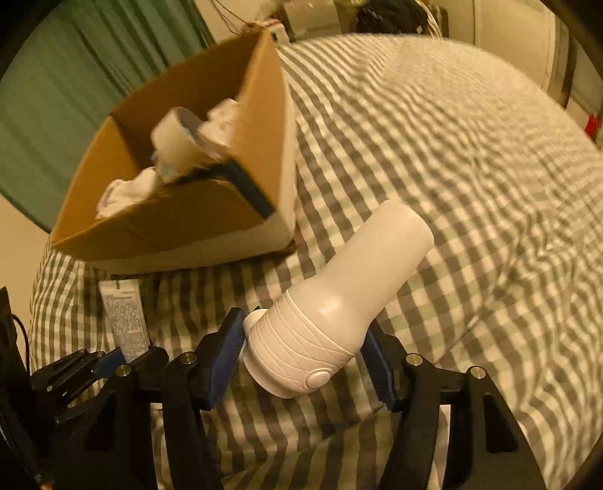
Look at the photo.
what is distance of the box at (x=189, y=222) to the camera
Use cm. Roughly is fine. 12
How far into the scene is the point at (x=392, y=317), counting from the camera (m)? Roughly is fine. 0.14
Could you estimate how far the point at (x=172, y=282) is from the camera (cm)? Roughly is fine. 19
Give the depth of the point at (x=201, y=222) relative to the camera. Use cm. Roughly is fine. 12
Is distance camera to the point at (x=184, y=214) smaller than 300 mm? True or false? True.
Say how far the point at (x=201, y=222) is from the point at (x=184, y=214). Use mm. 12
